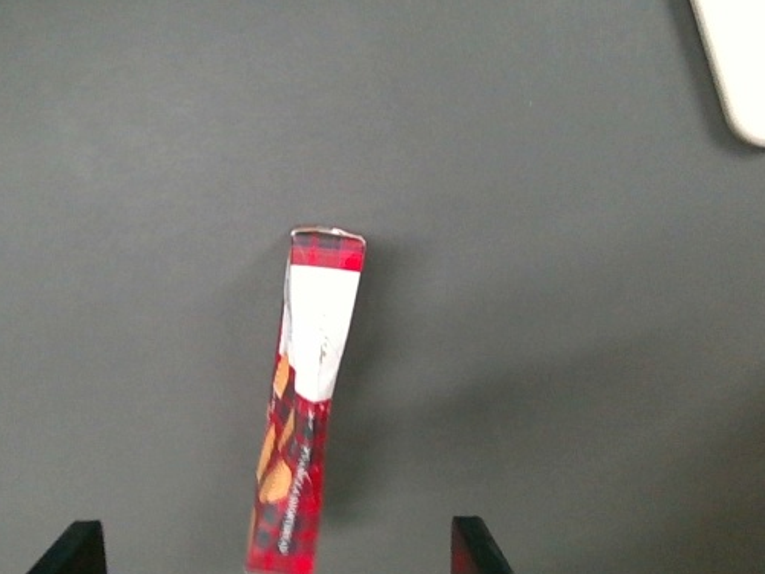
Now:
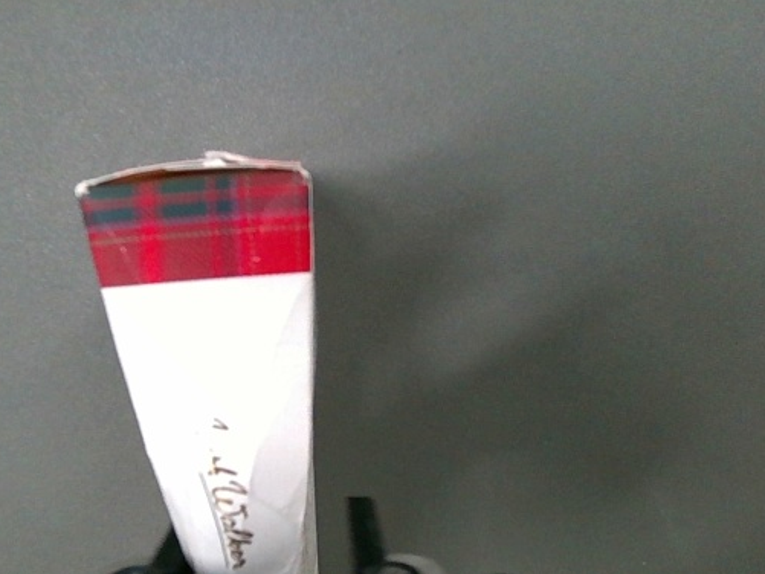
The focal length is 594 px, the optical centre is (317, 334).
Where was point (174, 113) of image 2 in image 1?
[295, 193]
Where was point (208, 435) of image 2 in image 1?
[319, 318]
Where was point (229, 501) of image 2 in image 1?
[322, 340]
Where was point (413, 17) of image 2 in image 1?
[409, 173]
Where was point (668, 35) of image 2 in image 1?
[519, 203]
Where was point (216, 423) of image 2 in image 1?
[322, 314]
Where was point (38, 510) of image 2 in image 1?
[182, 370]
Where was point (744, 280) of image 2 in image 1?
[541, 319]
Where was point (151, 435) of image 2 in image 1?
[293, 314]
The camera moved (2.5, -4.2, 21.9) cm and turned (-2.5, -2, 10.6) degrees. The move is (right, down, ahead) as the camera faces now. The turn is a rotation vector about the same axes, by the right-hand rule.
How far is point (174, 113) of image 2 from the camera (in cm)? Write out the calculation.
Match in image 1: (295, 193)
Lens distortion: small
Corrected for the turn = (295, 193) rotated by (2.5, 2, -10.6) degrees = (287, 170)
Parallax in x = 287 − 174 = 113 px
Pixels from centre = 287 − 317 = -30 px
Depth = (focal length × move right − pixels from centre × move ahead) / parallax = (594 × 2.5 − (-30) × 21.9) / 113 = (1485 − (-657)) / 113 = 2142 / 113 = 19.0 cm
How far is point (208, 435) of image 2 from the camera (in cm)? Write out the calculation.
Match in image 1: (319, 318)
Lens distortion: small
Corrected for the turn = (319, 318) rotated by (2.5, 2, -10.6) degrees = (334, 290)
Parallax in y = 290 − 435 = -145 px
Pixels from centre = 290 − 334 = -44 px
Depth = (focal length × move down − pixels from centre × move ahead) / parallax = (594 × (-4.2) − (-44) × 21.9) / (-145) = (-2494.8 − (-963.6)) / (-145) = -1531.2 / (-145) = 10.6 cm
